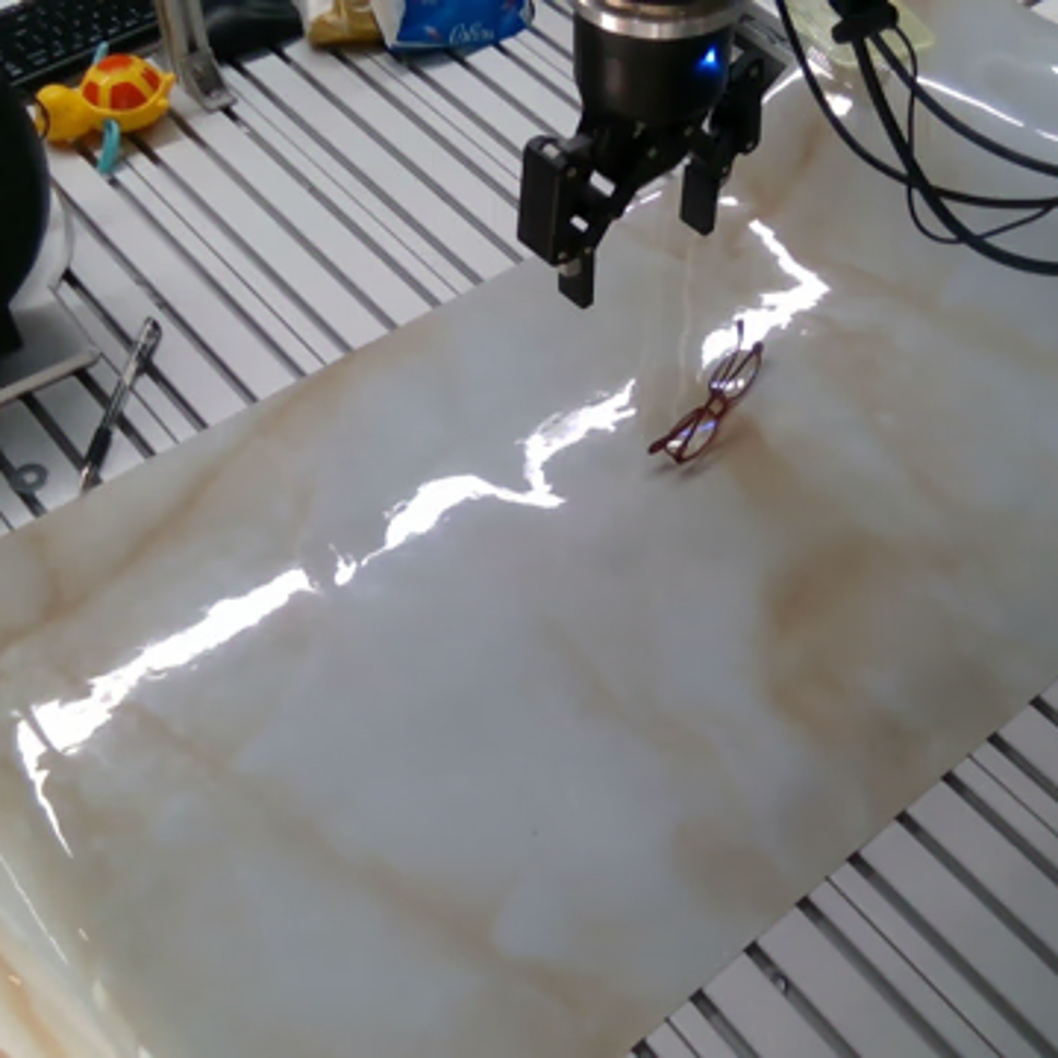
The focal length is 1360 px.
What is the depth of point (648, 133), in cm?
66.7
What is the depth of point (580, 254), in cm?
69.9
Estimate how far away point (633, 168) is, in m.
0.67
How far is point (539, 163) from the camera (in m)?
0.65
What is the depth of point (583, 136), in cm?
65.2
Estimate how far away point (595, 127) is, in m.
0.66
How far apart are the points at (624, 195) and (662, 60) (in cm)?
8.0
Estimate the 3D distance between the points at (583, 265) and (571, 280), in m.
0.01
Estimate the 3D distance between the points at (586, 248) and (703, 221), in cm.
9.8
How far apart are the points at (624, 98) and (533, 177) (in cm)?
5.9
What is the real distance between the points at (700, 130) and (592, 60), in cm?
7.9
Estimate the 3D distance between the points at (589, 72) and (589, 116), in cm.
2.3
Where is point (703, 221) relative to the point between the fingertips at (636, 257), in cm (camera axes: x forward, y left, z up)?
0.9, -3.8, 2.2
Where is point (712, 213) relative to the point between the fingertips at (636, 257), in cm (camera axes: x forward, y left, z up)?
0.3, -4.2, 2.5
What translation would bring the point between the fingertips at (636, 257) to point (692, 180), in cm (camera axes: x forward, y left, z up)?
-0.1, -3.1, 4.2
